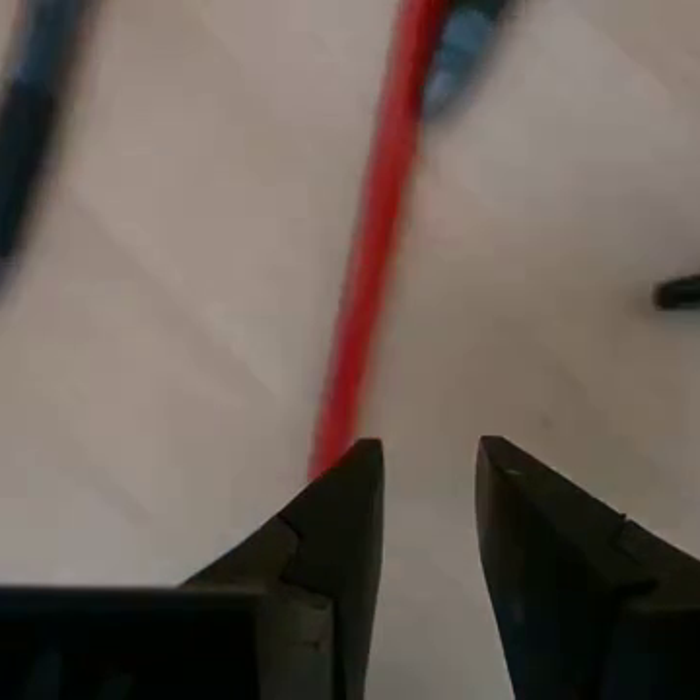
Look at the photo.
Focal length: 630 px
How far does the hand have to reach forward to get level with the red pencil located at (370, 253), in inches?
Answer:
1.2 in
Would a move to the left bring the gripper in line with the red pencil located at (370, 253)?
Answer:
yes
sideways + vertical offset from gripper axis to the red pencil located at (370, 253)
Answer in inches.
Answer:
left: 0.4 in, then up: 1.2 in
